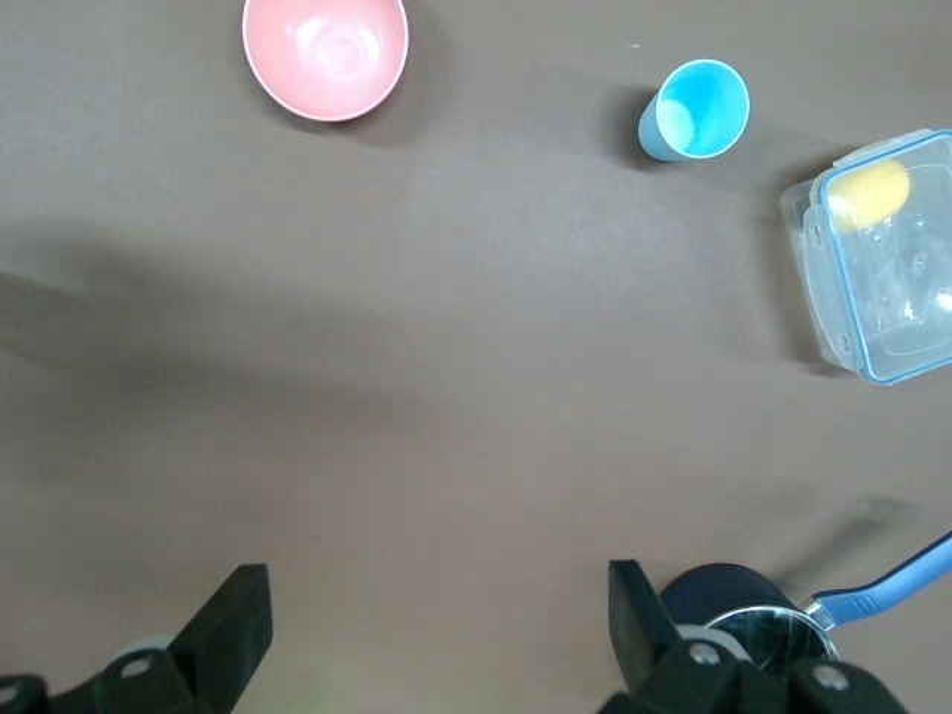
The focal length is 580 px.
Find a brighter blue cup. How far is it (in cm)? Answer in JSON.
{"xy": [695, 118], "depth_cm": 53.3}
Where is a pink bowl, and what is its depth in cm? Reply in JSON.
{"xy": [329, 58], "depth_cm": 50.9}
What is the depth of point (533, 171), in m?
0.545
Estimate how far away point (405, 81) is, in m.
0.526
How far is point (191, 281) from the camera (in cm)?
55.1
